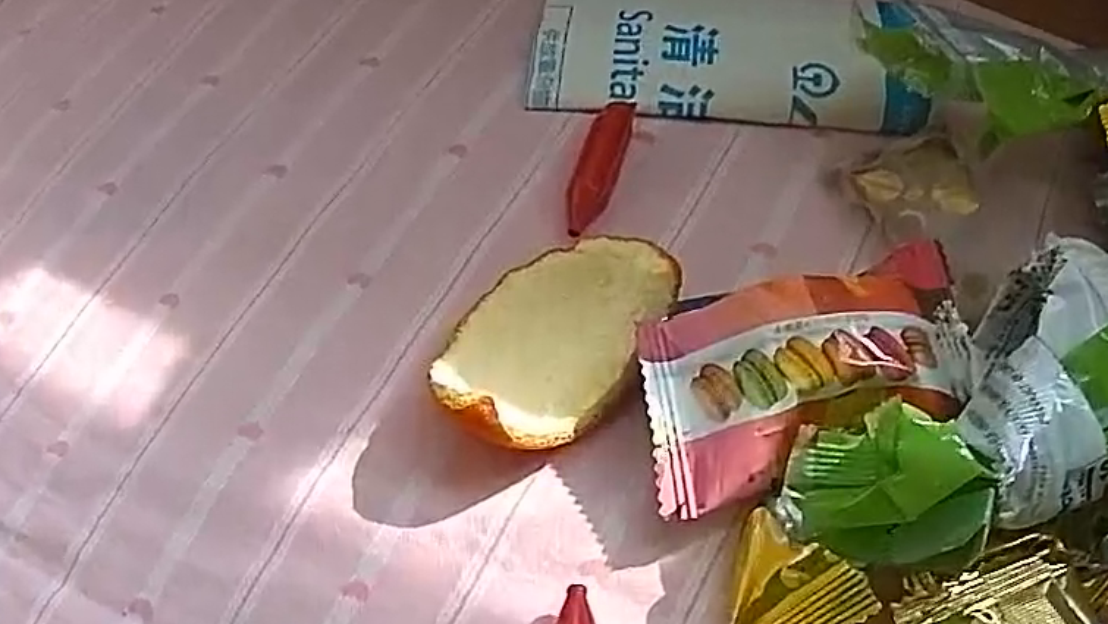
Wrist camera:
Turned a quarter turn counterclockwise, would the fruit peel sit above the macaron wrapper in the picture?

no

Starting at the macaron wrapper in the picture, which horizontal direction leads toward the fruit peel, left or right?

left

